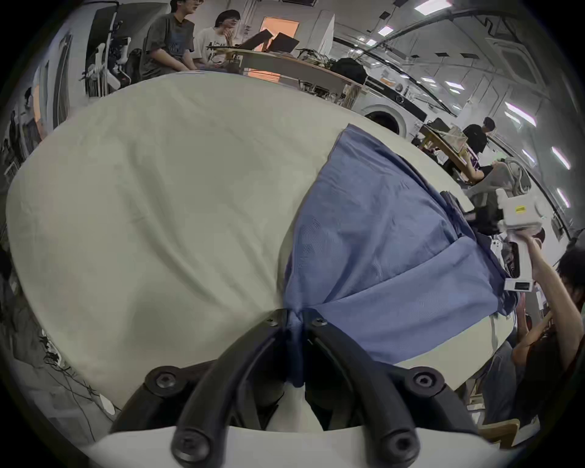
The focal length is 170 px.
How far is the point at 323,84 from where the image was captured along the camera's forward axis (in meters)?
0.88

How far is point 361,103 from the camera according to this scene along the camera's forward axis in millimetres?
986

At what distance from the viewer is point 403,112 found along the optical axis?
93.6cm

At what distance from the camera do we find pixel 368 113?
104.5 cm

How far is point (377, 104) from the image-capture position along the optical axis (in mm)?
958

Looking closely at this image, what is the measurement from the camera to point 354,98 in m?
0.97
